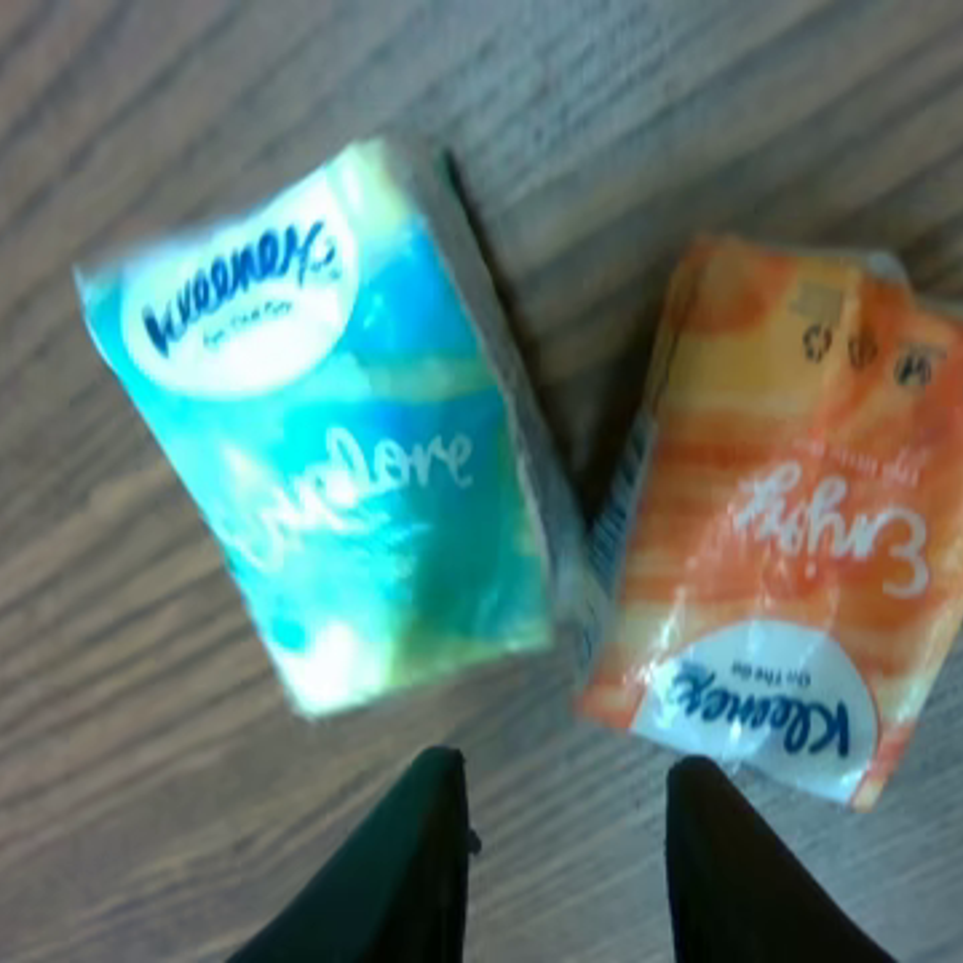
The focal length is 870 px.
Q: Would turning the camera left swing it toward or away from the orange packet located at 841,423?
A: away from
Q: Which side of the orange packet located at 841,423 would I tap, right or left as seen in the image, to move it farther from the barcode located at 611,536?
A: left
